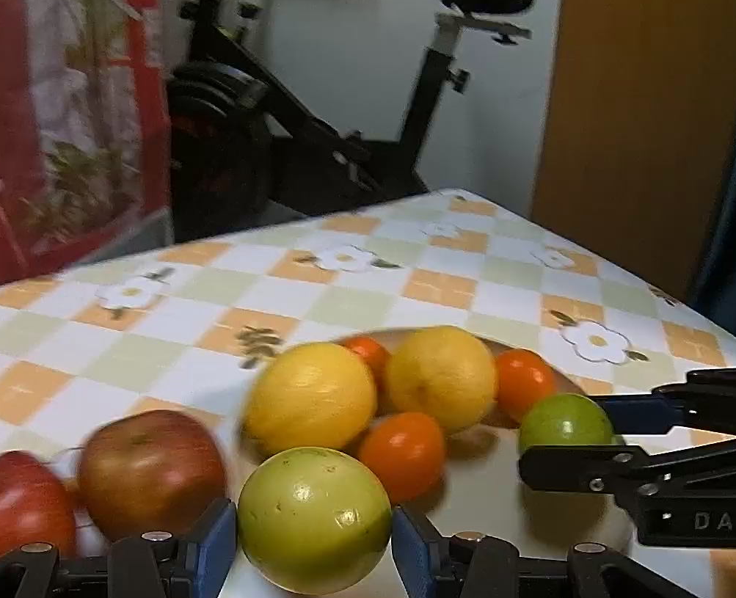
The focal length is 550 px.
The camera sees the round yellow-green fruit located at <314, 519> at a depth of 13.4 centimetres.
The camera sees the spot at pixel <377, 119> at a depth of 147.3 centimetres.
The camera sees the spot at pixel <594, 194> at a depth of 83.8 centimetres.
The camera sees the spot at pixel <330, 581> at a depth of 13.5 centimetres.
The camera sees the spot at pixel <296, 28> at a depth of 143.4 centimetres.
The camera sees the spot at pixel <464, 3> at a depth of 100.3 centimetres.
